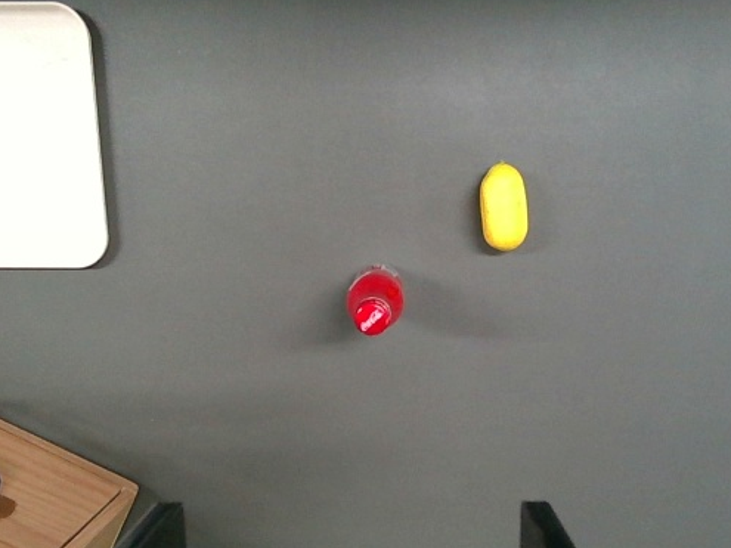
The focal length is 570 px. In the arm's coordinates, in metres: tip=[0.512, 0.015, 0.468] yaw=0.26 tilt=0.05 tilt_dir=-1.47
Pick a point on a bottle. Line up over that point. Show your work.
Bottle: at (377, 294)
Going straight down, the gripper lands at: (374, 312)
Error right in the image ~ 0.001 m
Error up in the image ~ 0.011 m
Image right, in the arm's axes = (cos(yaw), sin(yaw)) = (cos(0.26), sin(0.26)) = (0.966, 0.257)
Image up, in the arm's axes = (-sin(yaw), cos(yaw)) = (-0.257, 0.966)
Move = error right * image right + error up * image up = 0.001 * (0.966, 0.257) + 0.011 * (-0.257, 0.966) = (-0.002, 0.011) m
Target = tip + move = (0.512, 0.015) + (-0.002, 0.011) = (0.510, 0.026) m
Length of the move = sqrt((-0.002)**2 + 0.011**2) = 0.011 m
Lined up before the move (within 0.02 m)? 0.011 < 0.02, so yes
